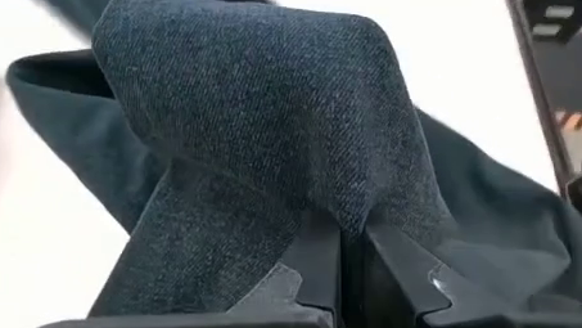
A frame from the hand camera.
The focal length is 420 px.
<question>At what distance from the camera does pixel 53,173 appear (meters)? Roughly is fine.</question>
<answer>0.42 m.</answer>
<question>How far is the trouser cloth at 283,117 from where the picture was taken (meters)? Roughly is fine.</question>
<answer>0.11 m.</answer>
<question>So how far away from us is pixel 70,257 in this picture (meters)? Roughly is fine.</question>
<answer>0.37 m.</answer>
<question>I'm trying to figure out if pixel 148,75 or pixel 366,270 is closer to the camera. Which?</question>
<answer>Pixel 366,270.</answer>
<question>What is the distance between the camera and pixel 183,196 (meters)? Roughly is fine.</question>
<answer>0.14 m.</answer>
<question>I want to know how far pixel 219,284 is from the camera. [meters] Roughly is fine.</question>
<answer>0.12 m.</answer>
<question>What's the distance to pixel 215,225 from the camera position (meters)? Roughly is fine.</question>
<answer>0.13 m.</answer>
<question>How far does the trouser cloth at 283,117 sit from pixel 70,257 (meters)? Roughly is fine.</question>
<answer>0.34 m.</answer>
